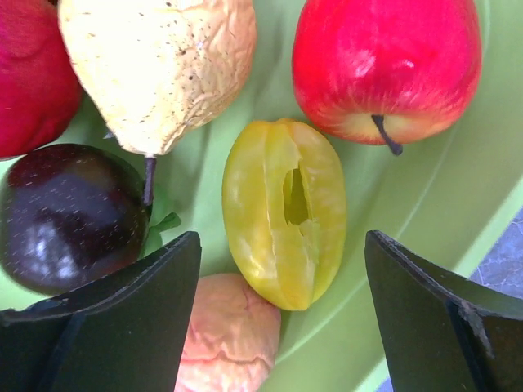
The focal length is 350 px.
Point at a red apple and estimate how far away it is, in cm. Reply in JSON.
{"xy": [386, 69], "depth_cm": 12.3}
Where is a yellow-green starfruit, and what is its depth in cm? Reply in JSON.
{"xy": [284, 212], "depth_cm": 15.3}
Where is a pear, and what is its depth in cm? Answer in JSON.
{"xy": [158, 69], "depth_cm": 11.7}
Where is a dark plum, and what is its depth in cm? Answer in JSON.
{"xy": [68, 216], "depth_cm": 12.7}
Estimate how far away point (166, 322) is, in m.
0.105
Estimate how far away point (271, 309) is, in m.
0.177
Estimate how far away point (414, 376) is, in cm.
9.4
